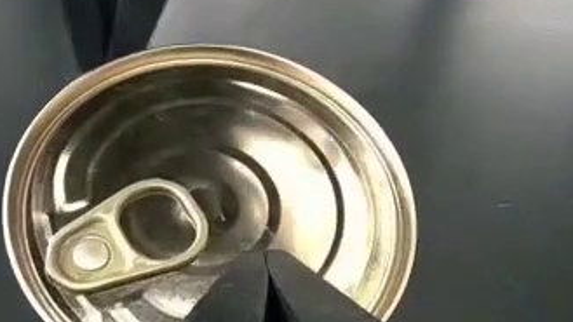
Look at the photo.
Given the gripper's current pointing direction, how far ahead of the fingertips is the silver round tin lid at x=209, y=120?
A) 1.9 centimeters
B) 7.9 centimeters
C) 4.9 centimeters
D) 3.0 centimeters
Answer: D) 3.0 centimeters
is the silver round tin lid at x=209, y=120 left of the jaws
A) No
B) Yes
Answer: B) Yes
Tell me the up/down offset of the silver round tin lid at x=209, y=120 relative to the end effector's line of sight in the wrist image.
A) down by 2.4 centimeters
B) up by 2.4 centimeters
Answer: B) up by 2.4 centimeters
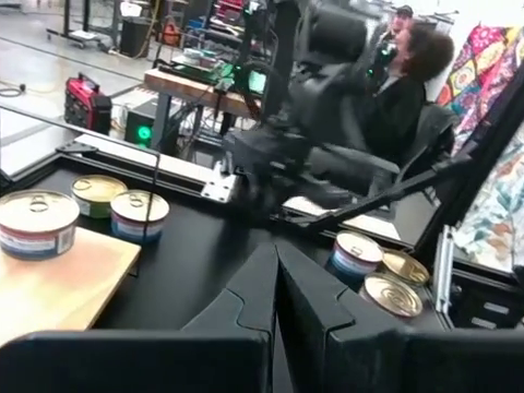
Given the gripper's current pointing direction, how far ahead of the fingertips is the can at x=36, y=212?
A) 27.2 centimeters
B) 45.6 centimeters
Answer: A) 27.2 centimeters
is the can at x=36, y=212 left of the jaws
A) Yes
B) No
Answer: A) Yes
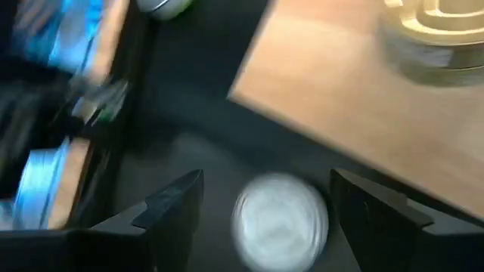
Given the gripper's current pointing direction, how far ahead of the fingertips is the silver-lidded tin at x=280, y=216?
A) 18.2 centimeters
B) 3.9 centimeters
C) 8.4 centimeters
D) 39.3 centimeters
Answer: C) 8.4 centimeters
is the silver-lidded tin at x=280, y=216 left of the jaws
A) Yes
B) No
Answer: B) No
